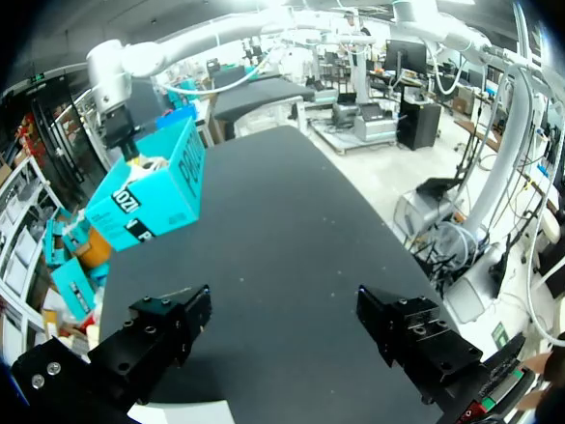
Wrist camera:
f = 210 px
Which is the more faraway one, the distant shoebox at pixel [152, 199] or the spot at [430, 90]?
the spot at [430, 90]
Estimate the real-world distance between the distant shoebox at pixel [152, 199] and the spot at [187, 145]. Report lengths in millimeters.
roughly 203 mm
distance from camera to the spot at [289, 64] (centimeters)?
roughly 367.3 cm
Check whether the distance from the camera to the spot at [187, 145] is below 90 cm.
yes
